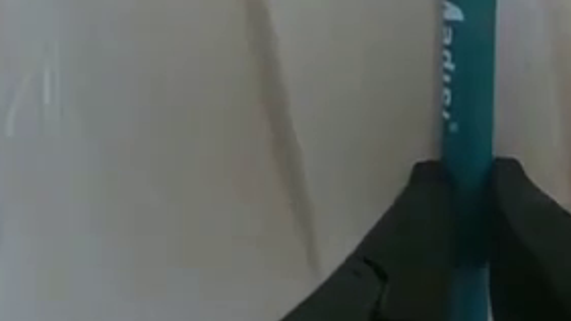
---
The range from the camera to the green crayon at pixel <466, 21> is eight centimetres.
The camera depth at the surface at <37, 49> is nine centimetres.
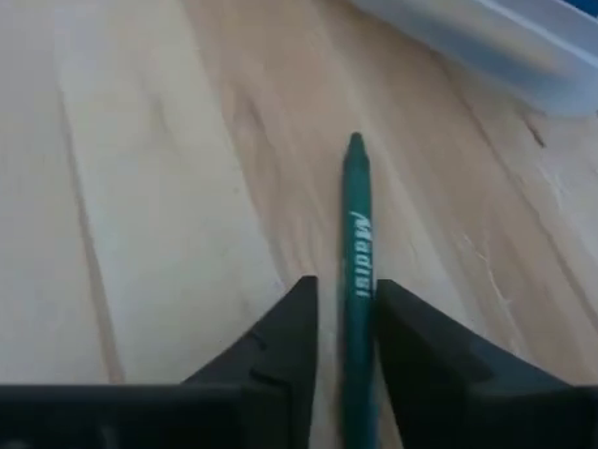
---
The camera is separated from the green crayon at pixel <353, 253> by nine centimetres.
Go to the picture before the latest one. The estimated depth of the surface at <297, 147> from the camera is nine centimetres.
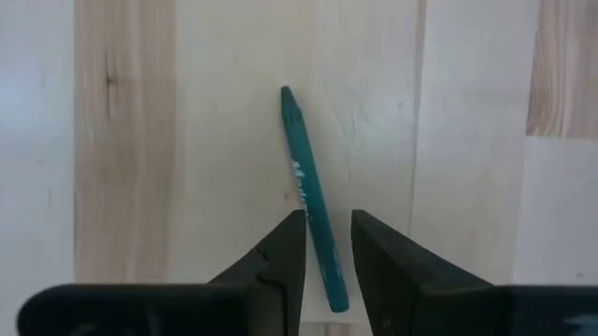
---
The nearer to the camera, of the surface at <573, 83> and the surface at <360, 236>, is the surface at <360, 236>.
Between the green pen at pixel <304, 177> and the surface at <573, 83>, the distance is eleven centimetres.
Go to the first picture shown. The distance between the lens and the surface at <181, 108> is nine centimetres.
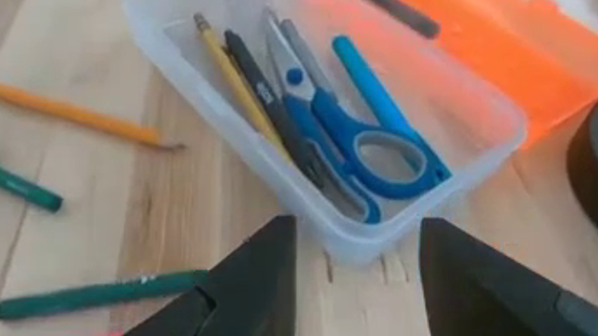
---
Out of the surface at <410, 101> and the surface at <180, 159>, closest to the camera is the surface at <180, 159>.
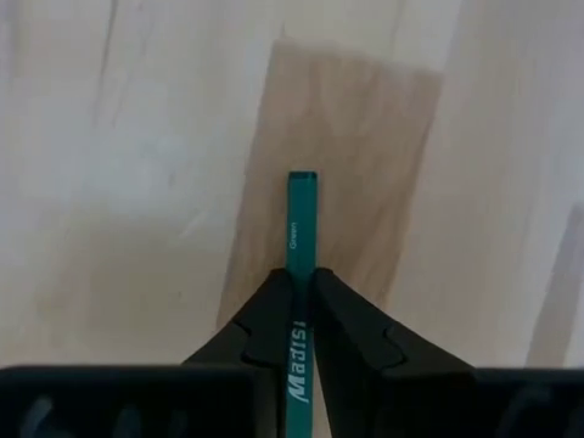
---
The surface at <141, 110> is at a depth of ten centimetres.
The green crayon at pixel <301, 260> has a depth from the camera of eleven centimetres.
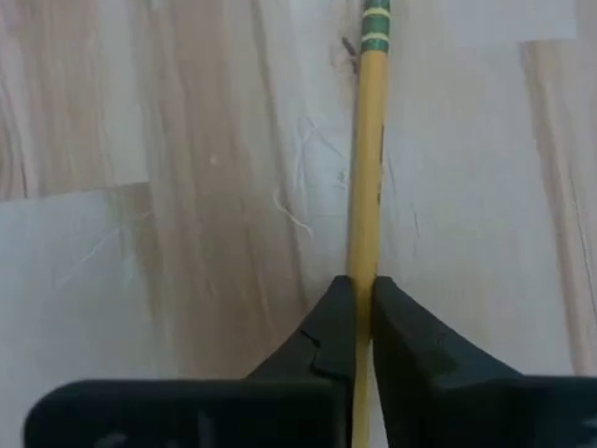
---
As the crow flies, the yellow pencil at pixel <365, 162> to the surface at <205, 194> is four centimetres.
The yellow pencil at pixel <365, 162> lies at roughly nine centimetres from the camera.
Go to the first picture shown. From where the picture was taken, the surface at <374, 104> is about nine centimetres away.
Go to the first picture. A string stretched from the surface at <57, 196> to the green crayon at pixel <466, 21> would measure six centimetres.
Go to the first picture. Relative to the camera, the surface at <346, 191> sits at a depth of nine centimetres.
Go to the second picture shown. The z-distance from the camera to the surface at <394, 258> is ten centimetres.
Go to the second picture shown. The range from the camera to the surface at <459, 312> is ten centimetres.
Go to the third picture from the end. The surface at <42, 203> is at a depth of twenty-six centimetres.
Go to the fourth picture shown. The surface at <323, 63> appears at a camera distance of thirty-six centimetres.
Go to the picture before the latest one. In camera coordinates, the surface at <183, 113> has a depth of ten centimetres.
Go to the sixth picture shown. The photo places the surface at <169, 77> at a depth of nine centimetres.
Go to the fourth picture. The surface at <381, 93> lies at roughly thirty-two centimetres from the camera.
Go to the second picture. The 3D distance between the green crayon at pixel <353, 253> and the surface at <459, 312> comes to three centimetres.
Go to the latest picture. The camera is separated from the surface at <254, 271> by ten centimetres.
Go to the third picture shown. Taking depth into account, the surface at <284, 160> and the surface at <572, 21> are twelve centimetres apart.
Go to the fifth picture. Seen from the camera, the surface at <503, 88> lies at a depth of eleven centimetres.
